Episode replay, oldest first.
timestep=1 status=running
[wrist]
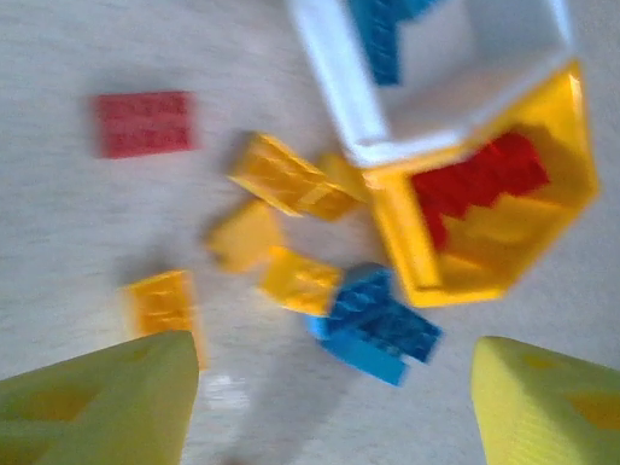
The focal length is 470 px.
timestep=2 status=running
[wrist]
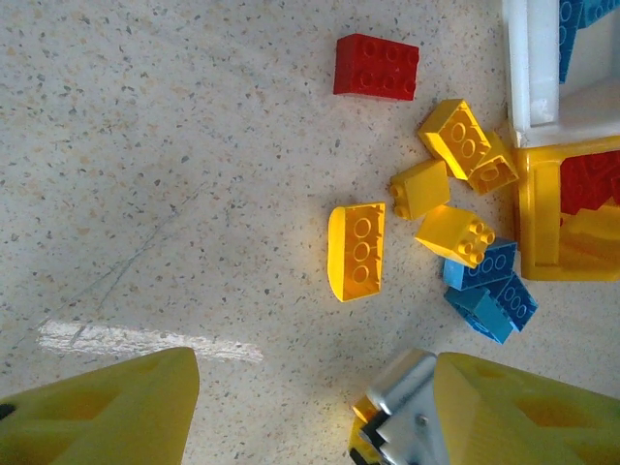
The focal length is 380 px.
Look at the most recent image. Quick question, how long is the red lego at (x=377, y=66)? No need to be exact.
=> 5 centimeters
